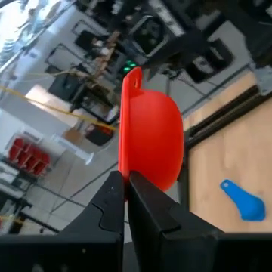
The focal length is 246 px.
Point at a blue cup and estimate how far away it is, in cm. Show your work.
Pixel: (244, 203)
Edge pixels: (223, 191), (265, 217)
Size in the image = √((265 - 223)² + (217 - 191)²) = 49 px
Physical size ≈ 11.4 cm
Distance from the camera = focal length × physical size / size in the image = 246 × 11.4 / 49 = 57.2 cm
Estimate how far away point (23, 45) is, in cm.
516.6
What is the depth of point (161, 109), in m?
0.12
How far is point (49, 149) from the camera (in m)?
5.59
